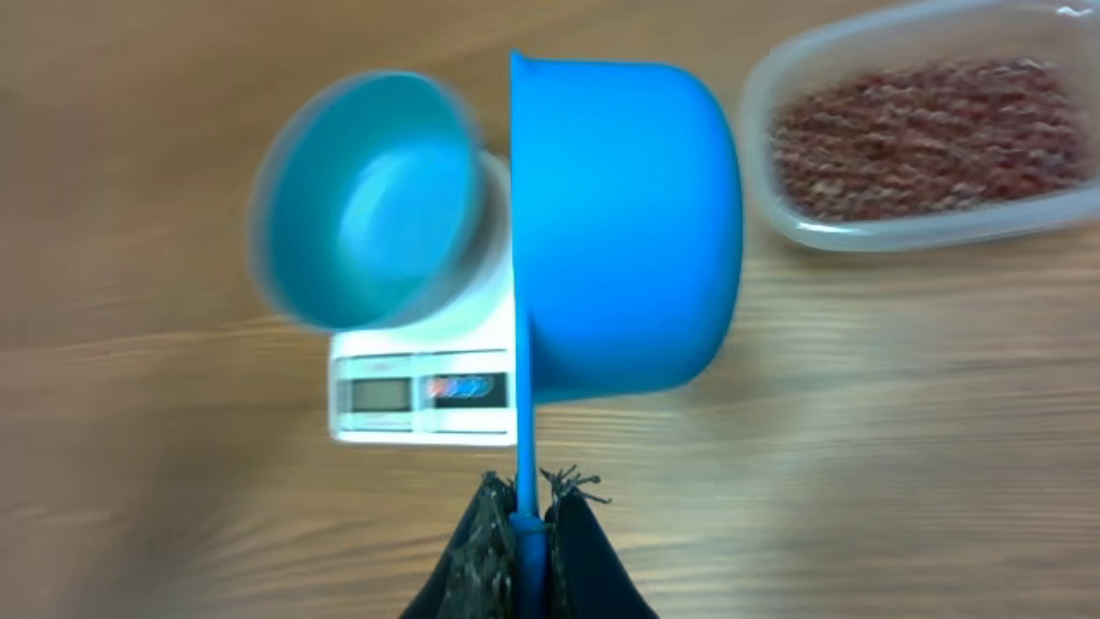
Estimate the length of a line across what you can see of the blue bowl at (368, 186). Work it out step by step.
Physical span ~ 16.3 cm
Edges: (367, 74), (367, 325)
Span in the image = 325 - 74 = 251 px
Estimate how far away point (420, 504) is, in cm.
39.1
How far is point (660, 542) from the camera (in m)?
0.326
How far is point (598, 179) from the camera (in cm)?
9.9
